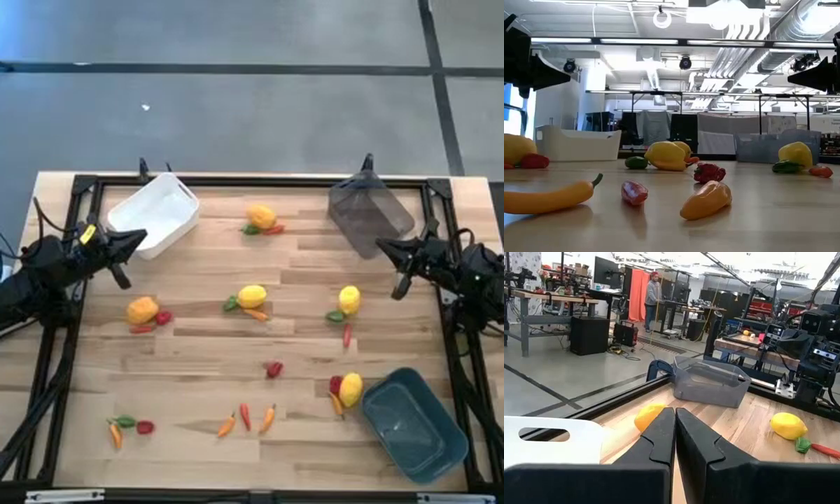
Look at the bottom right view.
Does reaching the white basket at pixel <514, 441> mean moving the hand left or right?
left
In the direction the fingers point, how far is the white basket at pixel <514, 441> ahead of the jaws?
127 mm
